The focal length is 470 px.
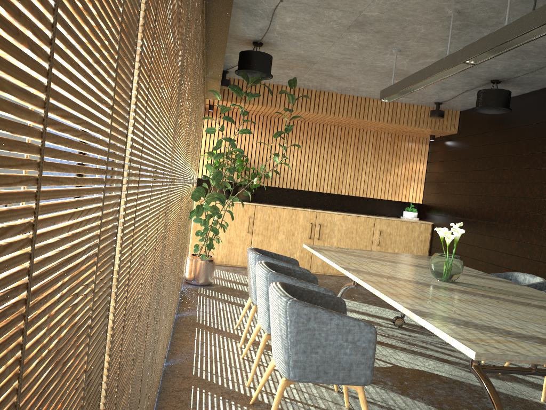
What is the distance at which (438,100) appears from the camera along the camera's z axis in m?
8.44

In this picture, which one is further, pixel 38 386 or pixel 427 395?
pixel 427 395

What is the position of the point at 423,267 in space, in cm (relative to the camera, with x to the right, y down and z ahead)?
(160, 67, 505)

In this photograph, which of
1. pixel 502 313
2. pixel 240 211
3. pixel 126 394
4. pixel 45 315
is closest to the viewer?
pixel 45 315

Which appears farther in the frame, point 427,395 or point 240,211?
point 240,211

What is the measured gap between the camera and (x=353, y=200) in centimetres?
1034

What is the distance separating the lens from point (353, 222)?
9520 mm

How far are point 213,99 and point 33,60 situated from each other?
8236 mm

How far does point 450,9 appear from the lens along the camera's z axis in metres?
4.58

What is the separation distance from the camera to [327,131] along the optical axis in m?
9.97

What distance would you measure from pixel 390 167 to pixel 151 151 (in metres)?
9.23

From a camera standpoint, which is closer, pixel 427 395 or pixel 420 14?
pixel 427 395

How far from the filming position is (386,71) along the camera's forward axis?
6962mm

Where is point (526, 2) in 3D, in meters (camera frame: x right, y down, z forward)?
(2.28, -1.81, 4.25)

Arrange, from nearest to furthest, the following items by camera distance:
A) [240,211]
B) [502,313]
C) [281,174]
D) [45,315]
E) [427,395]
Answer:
1. [45,315]
2. [502,313]
3. [427,395]
4. [240,211]
5. [281,174]

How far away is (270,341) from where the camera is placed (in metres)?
4.94

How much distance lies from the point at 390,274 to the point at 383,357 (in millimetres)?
1053

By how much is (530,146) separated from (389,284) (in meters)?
4.64

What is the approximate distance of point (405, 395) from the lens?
12.9 ft

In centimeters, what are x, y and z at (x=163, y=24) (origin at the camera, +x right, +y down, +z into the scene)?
(-34, -56, 146)

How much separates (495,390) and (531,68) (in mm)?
4803

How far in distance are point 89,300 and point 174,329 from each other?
14.3ft

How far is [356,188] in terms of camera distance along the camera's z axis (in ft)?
33.2
